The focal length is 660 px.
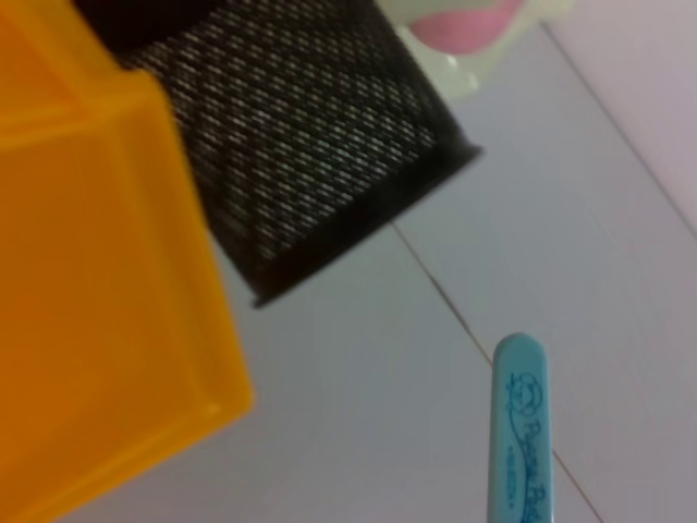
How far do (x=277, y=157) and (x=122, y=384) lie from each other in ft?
0.23

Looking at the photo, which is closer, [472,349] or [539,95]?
[472,349]

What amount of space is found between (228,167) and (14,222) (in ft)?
0.18

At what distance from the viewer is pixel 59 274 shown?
15.1 cm

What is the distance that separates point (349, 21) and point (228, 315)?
0.09 m

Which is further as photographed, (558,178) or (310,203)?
(558,178)

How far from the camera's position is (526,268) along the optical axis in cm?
59.1

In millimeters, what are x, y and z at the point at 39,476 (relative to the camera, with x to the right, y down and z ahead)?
(-94, 63, 198)

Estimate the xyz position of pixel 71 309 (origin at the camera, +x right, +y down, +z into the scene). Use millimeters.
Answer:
(-66, 11, 155)

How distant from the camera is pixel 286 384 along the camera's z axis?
418 millimetres

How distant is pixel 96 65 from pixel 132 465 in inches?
4.14

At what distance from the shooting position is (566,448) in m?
0.53

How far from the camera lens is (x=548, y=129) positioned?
70.7 centimetres

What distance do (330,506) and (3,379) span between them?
10.21 inches

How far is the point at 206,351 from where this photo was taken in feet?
0.47

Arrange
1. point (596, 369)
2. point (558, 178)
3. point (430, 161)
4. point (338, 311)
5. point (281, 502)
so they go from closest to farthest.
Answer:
1. point (430, 161)
2. point (281, 502)
3. point (338, 311)
4. point (596, 369)
5. point (558, 178)

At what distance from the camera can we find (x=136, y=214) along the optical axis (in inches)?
5.15

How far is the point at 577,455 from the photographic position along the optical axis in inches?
20.86

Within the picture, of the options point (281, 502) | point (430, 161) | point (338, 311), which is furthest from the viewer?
point (338, 311)

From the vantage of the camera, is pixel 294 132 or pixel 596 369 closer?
pixel 294 132

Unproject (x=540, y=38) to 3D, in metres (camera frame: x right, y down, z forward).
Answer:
(0.216, -0.263, 0.778)

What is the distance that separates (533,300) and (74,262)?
19.09 inches

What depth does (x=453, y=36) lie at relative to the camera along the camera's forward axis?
310 mm
